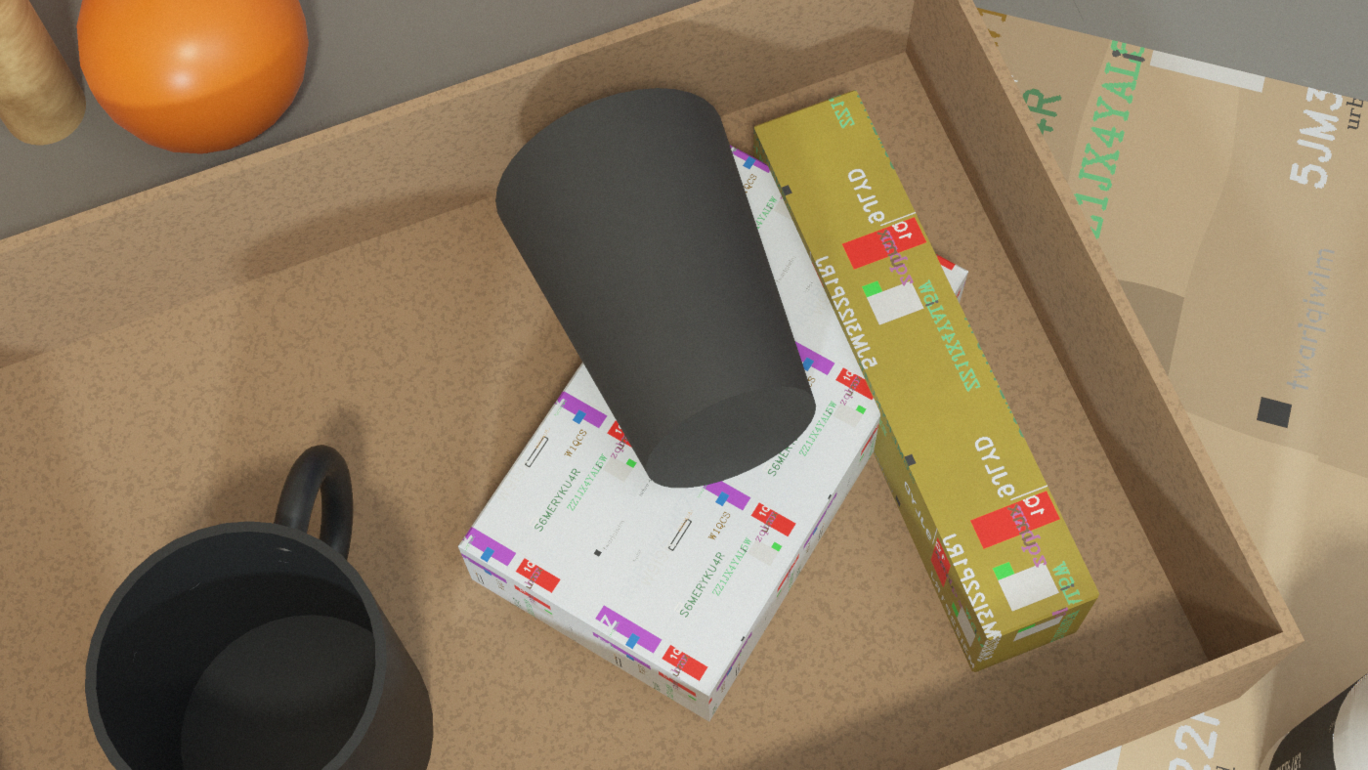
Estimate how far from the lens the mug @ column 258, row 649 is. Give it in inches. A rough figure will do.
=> 25 inches
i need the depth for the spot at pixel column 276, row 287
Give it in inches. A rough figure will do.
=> 27 inches
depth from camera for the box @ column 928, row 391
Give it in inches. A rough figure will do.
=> 24 inches
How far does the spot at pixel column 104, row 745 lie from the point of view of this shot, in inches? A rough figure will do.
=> 21 inches
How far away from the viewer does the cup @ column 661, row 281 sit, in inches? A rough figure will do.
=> 23 inches
